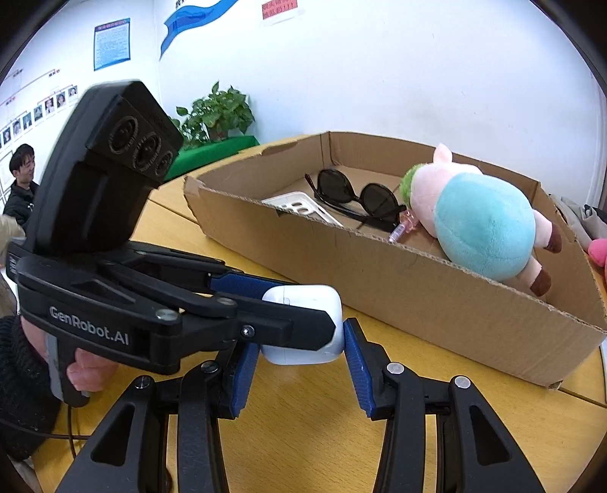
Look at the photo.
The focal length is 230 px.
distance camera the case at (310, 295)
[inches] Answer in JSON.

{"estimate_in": 4.7}

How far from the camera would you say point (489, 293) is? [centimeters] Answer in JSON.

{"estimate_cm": 9.3}

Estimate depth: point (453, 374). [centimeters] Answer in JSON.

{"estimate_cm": 12.8}

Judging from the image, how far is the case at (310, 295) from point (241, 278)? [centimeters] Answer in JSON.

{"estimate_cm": 4.2}

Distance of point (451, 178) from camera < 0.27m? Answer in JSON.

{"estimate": true}

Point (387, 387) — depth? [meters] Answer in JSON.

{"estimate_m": 0.071}

